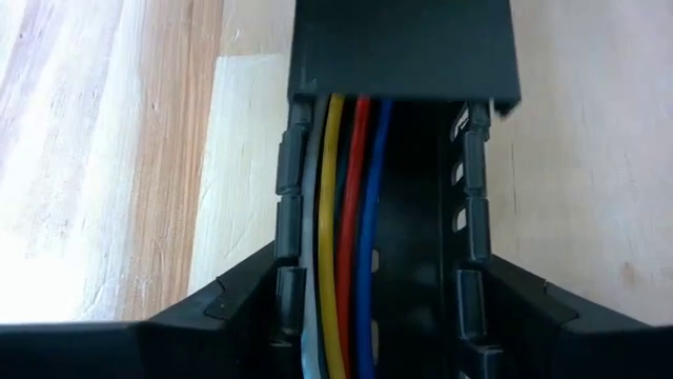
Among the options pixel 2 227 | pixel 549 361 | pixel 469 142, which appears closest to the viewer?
pixel 549 361

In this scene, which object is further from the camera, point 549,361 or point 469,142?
point 469,142

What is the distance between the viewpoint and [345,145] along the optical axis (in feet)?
0.30

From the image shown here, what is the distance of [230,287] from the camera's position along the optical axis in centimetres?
7.0

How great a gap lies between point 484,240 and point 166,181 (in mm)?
89

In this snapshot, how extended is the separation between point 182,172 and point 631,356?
4.19 inches

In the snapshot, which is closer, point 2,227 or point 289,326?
point 289,326

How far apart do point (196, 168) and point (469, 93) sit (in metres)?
0.08

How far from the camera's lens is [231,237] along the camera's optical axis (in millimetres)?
98

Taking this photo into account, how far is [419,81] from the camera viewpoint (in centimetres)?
7.9

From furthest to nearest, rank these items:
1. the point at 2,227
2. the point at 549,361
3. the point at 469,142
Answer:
the point at 2,227, the point at 469,142, the point at 549,361

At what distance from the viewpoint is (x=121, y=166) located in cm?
10.4

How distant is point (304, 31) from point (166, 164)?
0.188 feet

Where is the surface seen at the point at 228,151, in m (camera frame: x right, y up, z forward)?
(-0.033, 0.012, 0.102)

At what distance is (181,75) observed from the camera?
0.355 feet

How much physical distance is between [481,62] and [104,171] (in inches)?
4.38

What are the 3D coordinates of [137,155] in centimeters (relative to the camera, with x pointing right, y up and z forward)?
(-6.2, 1.1, 10.4)

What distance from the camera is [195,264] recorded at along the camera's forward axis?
0.10m

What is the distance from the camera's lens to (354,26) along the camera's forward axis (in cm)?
8.0

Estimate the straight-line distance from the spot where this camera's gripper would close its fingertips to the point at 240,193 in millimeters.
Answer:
45

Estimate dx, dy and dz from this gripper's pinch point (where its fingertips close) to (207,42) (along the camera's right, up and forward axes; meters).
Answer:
(-0.053, 0.068, 0.001)

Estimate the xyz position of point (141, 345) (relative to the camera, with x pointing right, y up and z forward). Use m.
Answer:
(-0.020, -0.016, 0.035)

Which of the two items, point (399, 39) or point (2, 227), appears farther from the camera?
point (2, 227)

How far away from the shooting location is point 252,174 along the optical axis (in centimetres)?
10.1

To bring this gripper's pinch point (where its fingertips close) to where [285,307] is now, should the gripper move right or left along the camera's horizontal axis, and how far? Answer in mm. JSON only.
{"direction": "left", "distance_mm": 22}
